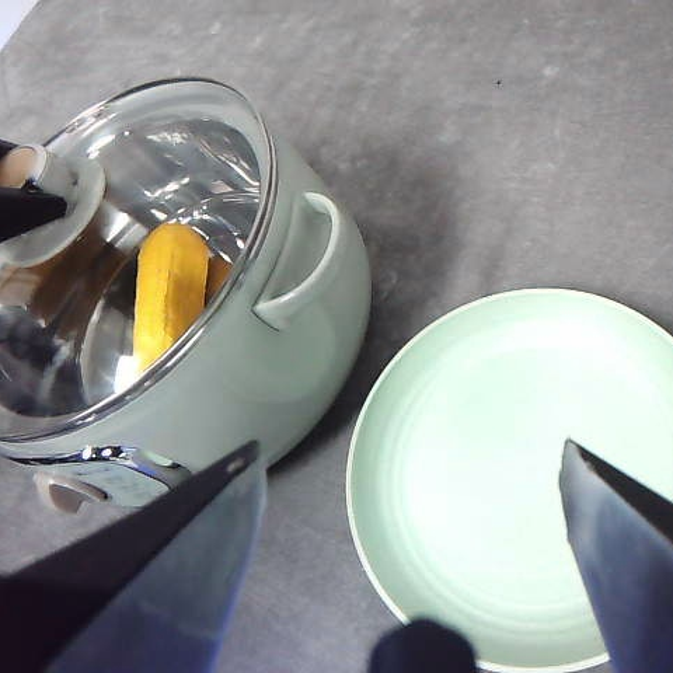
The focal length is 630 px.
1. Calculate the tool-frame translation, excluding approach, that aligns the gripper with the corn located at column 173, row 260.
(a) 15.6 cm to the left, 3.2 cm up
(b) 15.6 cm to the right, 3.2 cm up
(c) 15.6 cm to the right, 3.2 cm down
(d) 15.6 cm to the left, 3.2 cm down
(d) 15.6 cm to the left, 3.2 cm down
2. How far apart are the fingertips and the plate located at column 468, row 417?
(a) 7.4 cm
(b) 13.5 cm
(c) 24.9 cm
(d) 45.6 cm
(c) 24.9 cm
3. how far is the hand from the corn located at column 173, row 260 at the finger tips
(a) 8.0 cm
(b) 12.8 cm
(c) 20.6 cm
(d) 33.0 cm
(d) 33.0 cm
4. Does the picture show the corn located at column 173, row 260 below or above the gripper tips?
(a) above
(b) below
(a) above
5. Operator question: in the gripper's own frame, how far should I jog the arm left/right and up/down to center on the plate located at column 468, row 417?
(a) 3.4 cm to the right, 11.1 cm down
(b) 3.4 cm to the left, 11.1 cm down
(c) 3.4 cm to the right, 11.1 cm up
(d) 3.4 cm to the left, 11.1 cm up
(a) 3.4 cm to the right, 11.1 cm down
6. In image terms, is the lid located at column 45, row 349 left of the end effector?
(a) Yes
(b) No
(a) Yes
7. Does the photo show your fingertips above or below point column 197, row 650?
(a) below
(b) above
(b) above
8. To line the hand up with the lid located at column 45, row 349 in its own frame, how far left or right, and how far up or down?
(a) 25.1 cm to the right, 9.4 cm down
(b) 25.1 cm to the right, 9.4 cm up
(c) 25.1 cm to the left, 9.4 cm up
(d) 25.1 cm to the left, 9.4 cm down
(d) 25.1 cm to the left, 9.4 cm down
